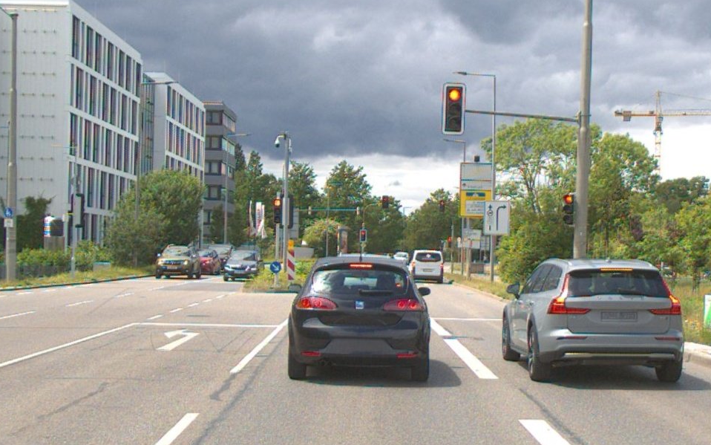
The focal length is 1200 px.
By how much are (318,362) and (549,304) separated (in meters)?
2.90

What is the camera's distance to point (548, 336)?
14231 millimetres

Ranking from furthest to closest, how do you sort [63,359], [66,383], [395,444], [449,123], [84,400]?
1. [449,123]
2. [63,359]
3. [66,383]
4. [84,400]
5. [395,444]

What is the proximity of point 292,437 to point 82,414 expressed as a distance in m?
2.42

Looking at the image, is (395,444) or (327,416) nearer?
(395,444)

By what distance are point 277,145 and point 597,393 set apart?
3884cm

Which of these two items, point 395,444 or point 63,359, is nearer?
point 395,444

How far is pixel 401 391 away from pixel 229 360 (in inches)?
161

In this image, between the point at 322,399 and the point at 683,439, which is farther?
the point at 322,399

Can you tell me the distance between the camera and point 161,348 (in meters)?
18.4

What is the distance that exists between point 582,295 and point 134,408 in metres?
5.45

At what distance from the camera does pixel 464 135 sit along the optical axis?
34.2 m

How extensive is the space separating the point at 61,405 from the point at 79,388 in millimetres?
1394

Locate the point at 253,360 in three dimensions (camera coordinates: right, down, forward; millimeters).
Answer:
(-1428, 1850, 16822)

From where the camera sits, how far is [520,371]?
1590 centimetres

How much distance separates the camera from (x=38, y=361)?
1643 cm

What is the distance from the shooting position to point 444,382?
575 inches

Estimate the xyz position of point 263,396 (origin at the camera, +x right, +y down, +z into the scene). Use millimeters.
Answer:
(-982, 1785, 12890)

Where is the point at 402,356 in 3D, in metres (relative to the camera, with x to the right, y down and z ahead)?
(0.54, 1.45, 13.62)

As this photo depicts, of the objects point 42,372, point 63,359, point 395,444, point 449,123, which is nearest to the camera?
point 395,444

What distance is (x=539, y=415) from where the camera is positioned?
11548 mm

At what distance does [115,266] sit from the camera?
211ft

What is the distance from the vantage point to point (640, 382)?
1472 centimetres
